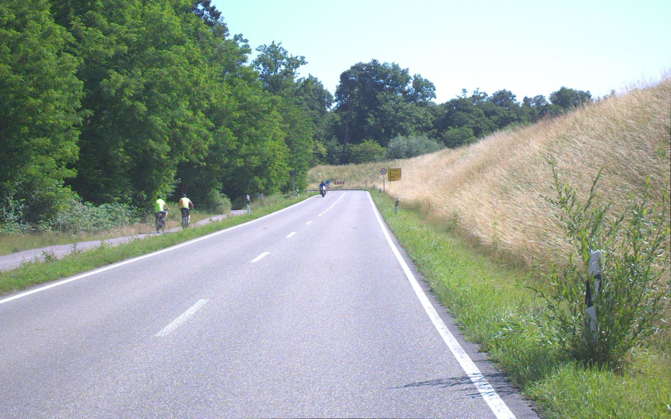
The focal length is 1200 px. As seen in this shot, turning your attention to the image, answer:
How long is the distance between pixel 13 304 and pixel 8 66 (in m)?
26.9

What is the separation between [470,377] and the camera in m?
9.73

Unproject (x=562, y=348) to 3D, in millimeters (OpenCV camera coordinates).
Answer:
(1876, 1168, 9792)

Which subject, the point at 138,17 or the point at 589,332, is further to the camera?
the point at 138,17

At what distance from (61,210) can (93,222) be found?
1.47 metres

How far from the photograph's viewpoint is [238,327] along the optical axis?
43.0ft

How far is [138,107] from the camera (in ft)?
170

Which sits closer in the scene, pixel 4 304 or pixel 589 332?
pixel 589 332

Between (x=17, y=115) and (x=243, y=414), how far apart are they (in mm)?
37556

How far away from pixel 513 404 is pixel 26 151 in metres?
37.8

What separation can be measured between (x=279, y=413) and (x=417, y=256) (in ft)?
58.2

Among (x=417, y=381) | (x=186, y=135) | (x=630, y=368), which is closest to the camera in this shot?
(x=630, y=368)

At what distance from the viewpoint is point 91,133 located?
53018 mm

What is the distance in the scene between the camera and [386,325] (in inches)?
526

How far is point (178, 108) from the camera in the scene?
54283mm

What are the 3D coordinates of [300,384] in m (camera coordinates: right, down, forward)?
(-0.26, 1.40, 9.39)

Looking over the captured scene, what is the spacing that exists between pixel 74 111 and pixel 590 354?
36684 mm

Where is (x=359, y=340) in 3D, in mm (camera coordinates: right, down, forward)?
(266, 1347, 12002)

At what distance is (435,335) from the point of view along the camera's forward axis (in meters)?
12.4

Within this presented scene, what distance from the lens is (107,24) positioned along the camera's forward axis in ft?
170

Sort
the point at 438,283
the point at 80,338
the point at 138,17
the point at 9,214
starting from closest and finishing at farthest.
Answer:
the point at 80,338 → the point at 438,283 → the point at 9,214 → the point at 138,17

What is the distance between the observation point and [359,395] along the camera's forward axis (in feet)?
29.0

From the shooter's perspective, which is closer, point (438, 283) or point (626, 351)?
point (626, 351)
